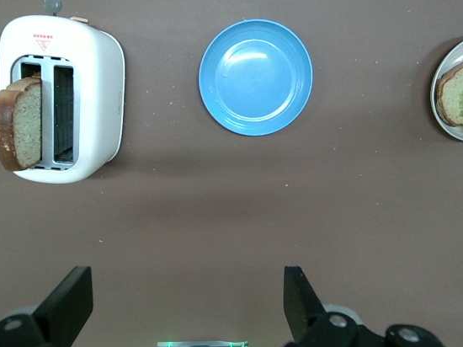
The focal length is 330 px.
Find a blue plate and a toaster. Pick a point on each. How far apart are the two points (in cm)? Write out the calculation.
Blue plate: at (256, 64), depth: about 57.9 cm
Toaster: at (78, 60), depth: about 41.7 cm
Gap in the image plane: about 25.3 cm
Depth gap = 57.9 - 41.7 = 16.2 cm
Straight-line distance = sqrt(gap in the image plane^2 + depth gap^2) = sqrt(25.3^2 + 16.2^2) = 30.0 cm
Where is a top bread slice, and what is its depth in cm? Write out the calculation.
Position in the image: (18, 104)
Edge pixels: (18, 81), (18, 170)
Size in the image = 170 - 81 = 89 px
True size: about 10.5 cm
Distance = focal length * true size / size in the image = 330 * 10.5 / 89 = 38.9 cm
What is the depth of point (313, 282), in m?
0.684
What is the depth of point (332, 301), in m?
0.696
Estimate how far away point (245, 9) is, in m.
0.565
